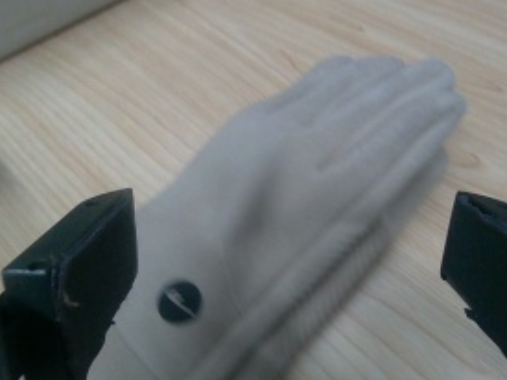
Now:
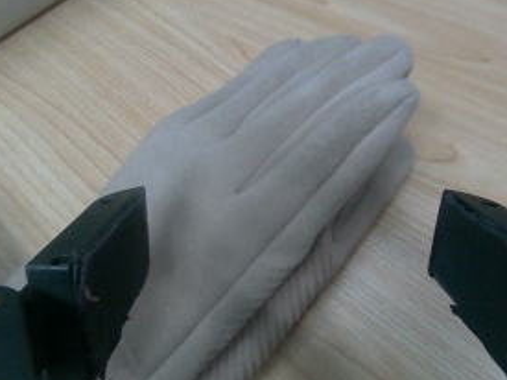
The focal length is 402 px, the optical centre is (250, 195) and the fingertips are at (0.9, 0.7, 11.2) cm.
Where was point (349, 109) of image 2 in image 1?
[411, 111]
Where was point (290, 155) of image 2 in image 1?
[366, 143]
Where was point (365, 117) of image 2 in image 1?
[425, 117]
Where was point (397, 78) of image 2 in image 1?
[446, 90]
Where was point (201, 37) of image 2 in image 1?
[254, 48]
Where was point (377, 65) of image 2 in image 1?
[428, 79]
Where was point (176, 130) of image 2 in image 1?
[259, 117]
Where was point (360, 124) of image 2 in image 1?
[421, 123]
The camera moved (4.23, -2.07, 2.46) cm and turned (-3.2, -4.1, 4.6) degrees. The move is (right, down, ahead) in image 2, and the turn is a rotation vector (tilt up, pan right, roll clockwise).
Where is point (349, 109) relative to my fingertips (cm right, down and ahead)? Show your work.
Match in image 1: (411, 111)
Lens distortion: small
Corrected for the turn = (411, 111) rotated by (3.2, 4.1, -4.6) degrees = (439, 70)
Parallax in x = 439 - 349 = 90 px
Pixels from centre = 439 - 250 = 189 px
Depth = (focal length · move right - pixels from centre · move ahead) / parallax = (402 · 4.23 - 189 · 2.46) / 90 = (1700.46 - 464.94) / 90 = 1235.52 / 90 = 13.7 cm
Right of the camera = (x - centre x) · depth / focal length = (349 - 250) · 13.7 / 402 = 3.4 cm
Down from the camera = (y - centre y) · depth / focal length = (109 - 195) · 13.7 / 402 = -2.9 cm
Offset = (right, down, depth) - fingertips = (3.4, -2.9, 13.7) - (0.9, 0.7, 11.2) = (2.5, -3.6, 2.5) cm
If I closed now, would that point be between the fingertips? no
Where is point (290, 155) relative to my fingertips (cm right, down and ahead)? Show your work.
Match in image 1: (366, 143)
Lens distortion: small
Corrected for the turn = (366, 143) rotated by (3.2, 4.1, -4.6) degrees = (393, 108)
Parallax in x = 393 - 290 = 103 px
Pixels from centre = 393 - 250 = 143 px
Depth = (focal length · move right - pixels from centre · move ahead) / parallax = (402 · 4.23 - 143 · 2.46) / 103 = (1700.46 - 351.78) / 103 = 1348.68 / 103 = 13.1 cm
Right of the camera = (x - centre x) · depth / focal length = (290 - 250) · 13.1 / 402 = 1.3 cm
Down from the camera = (y - centre y) · depth / focal length = (155 - 195) · 13.1 / 402 = -1.3 cm
Offset = (right, down, depth) - fingertips = (1.3, -1.3, 13.1) - (0.9, 0.7, 11.2) = (0.4, -2.0, 1.9) cm
If I closed now, would that point be between the fingertips? no
